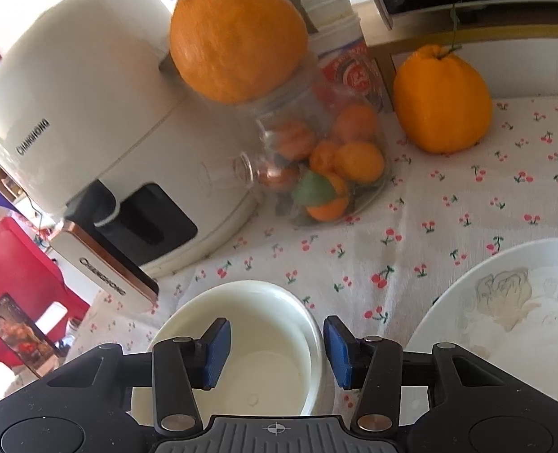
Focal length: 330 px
Seen from the camera, of the spot at pixel (261,43) and the spot at pixel (153,60) the further one is the spot at pixel (153,60).
In this photo, of the spot at pixel (427,175) and the spot at pixel (542,197), the one closer to the camera is the spot at pixel (542,197).
Along the camera's viewing axis, the spot at pixel (451,200) is 26.3 cm out.
The spot at pixel (444,322) appears at a camera distance of 16.4 cm.
The camera is separated from the spot at pixel (267,237) by 33.9 cm.
